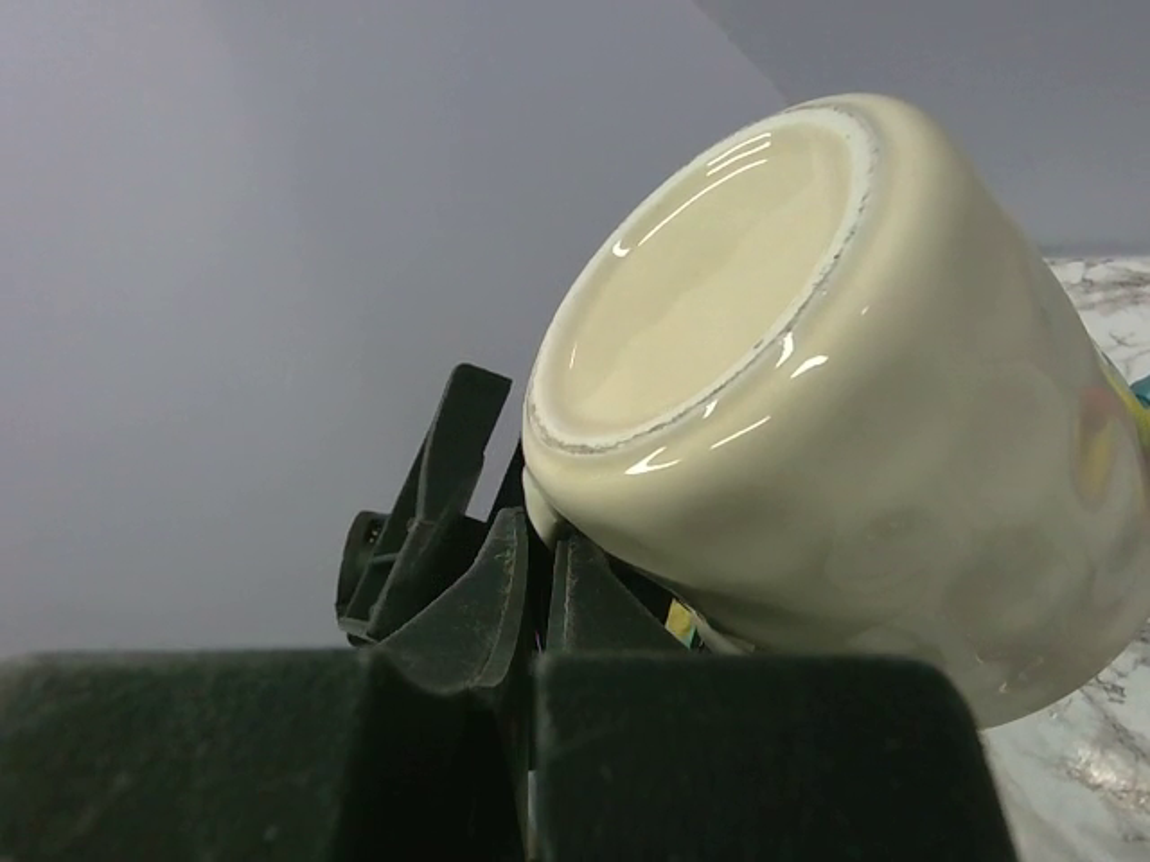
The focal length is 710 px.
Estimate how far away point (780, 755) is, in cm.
3.1
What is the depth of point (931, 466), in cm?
9.5
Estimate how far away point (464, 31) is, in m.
0.668
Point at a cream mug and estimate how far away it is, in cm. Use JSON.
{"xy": [823, 399], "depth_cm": 9.0}
